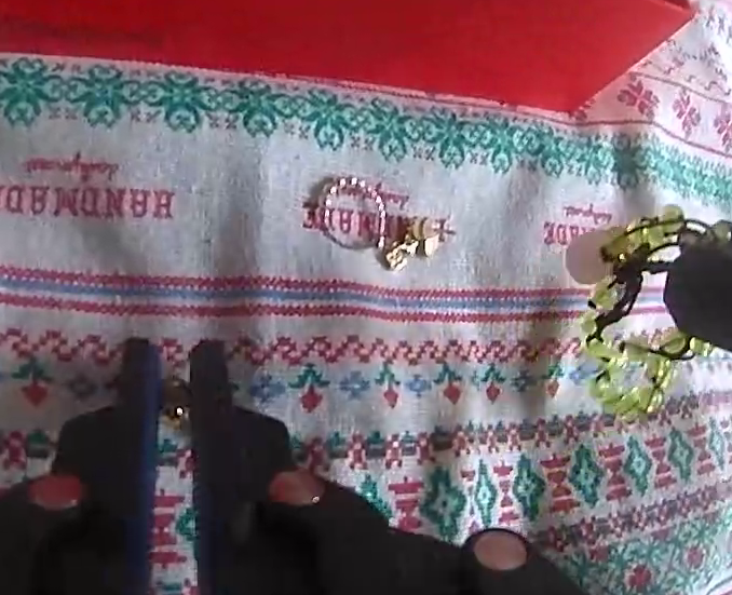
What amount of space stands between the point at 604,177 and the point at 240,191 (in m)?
0.114

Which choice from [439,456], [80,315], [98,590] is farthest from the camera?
[439,456]

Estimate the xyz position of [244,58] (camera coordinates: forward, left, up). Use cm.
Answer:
(14.3, 2.6, 5.4)

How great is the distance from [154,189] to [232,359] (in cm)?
3.9

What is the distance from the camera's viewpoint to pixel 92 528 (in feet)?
0.241

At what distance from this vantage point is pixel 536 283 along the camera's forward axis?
17.4 cm

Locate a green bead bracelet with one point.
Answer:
(625, 326)

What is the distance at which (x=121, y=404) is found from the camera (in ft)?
0.311

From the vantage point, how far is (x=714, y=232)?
0.405 feet

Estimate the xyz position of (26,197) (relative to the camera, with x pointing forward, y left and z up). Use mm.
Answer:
(121, 68, 20)

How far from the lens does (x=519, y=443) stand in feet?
0.538

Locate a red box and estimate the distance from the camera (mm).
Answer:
[199, 22], 127 mm

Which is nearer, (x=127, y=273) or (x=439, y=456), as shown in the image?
(x=127, y=273)

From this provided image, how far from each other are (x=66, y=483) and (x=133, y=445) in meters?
0.012

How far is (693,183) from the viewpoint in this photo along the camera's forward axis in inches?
8.57

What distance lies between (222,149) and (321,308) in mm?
40

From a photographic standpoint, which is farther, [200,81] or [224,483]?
[200,81]

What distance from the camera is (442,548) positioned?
80 millimetres

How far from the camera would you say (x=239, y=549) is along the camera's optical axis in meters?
0.076
